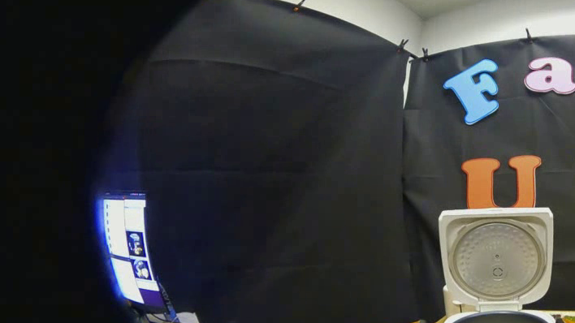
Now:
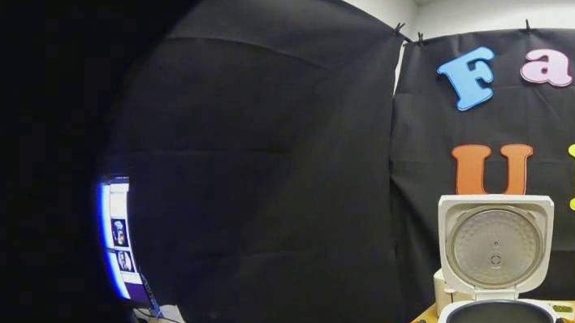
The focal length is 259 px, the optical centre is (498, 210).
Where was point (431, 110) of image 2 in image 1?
[440, 125]
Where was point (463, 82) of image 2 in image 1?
[469, 96]
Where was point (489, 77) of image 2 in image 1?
[494, 89]
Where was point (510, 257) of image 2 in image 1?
[512, 269]
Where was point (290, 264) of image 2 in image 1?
[306, 276]
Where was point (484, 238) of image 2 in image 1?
[485, 251]
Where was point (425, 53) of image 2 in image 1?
[431, 69]
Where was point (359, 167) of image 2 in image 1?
[372, 183]
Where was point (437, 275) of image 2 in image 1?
[445, 287]
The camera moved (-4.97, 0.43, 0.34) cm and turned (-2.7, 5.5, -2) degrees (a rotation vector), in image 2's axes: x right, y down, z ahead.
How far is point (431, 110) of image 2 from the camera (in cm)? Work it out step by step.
Same point in image 1: (440, 125)
Lens distortion: too large to triangulate
Estimated depth ≈ 98.7 cm
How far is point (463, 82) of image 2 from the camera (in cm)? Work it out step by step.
Same point in image 1: (469, 96)
Lens distortion: too large to triangulate
Estimated depth ≈ 97.6 cm
